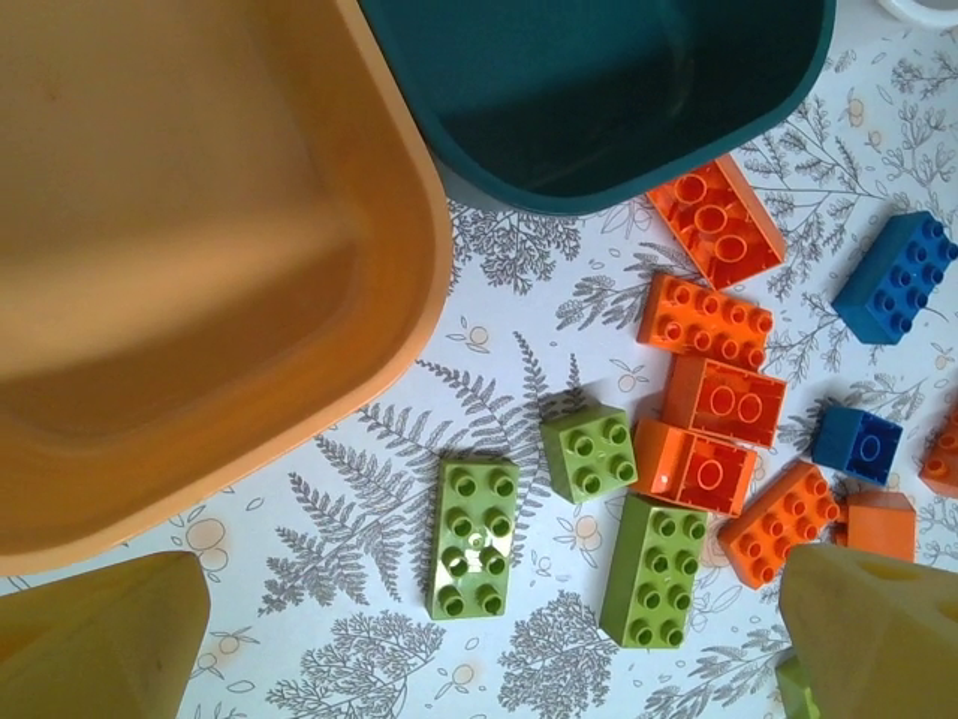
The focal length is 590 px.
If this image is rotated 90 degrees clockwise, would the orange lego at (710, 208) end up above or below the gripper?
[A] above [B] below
[B] below
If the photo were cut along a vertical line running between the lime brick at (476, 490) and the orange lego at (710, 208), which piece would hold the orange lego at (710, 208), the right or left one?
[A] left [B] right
[B] right
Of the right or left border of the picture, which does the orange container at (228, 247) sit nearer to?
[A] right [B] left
[B] left
